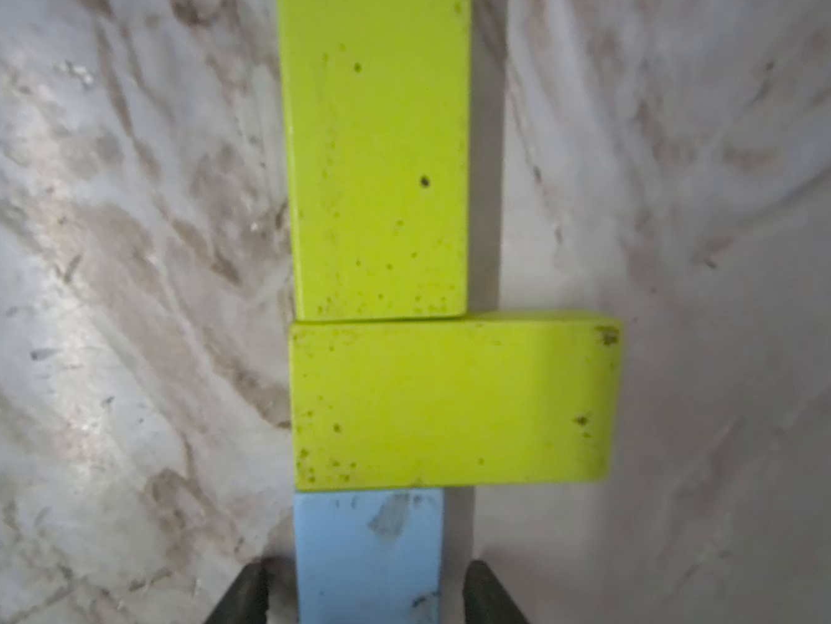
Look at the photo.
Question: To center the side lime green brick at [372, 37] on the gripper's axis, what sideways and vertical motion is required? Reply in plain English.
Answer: Move 0 centimeters right and 10 centimeters up.

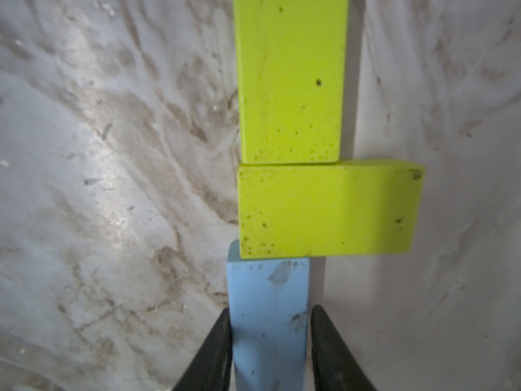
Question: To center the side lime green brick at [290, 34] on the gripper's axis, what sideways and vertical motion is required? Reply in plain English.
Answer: Move 0 centimeters right and 10 centimeters up.

